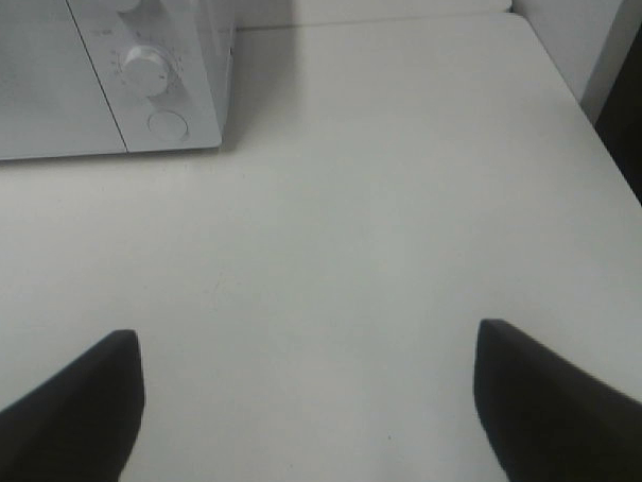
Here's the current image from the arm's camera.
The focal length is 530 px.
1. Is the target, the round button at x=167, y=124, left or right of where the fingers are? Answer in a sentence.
In the photo, the round button at x=167, y=124 is found to the left of the gripper.
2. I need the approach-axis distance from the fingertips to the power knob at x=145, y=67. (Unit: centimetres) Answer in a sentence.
Along the gripper's pointing direction, the power knob at x=145, y=67 lies ahead of the fingertips by 34.9 cm.
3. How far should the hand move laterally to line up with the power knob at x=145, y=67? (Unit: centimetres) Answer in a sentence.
The side-to-side move that centers the gripper on the power knob at x=145, y=67 is 11.9 cm to the left.
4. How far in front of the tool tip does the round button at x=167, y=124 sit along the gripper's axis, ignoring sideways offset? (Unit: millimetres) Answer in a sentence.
The gripper's remaining advance to be level with the round button at x=167, y=124 is 398 mm.
